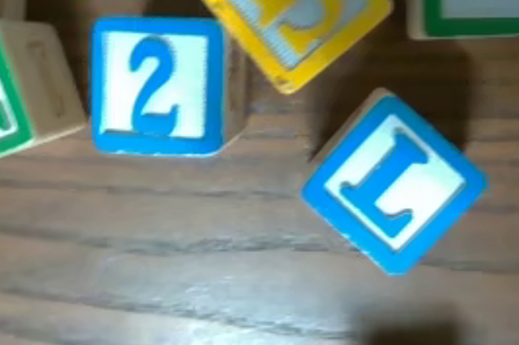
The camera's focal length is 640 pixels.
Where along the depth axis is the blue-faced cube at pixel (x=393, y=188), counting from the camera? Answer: 13.8 cm.
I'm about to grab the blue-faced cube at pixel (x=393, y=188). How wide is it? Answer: 3.1 cm.
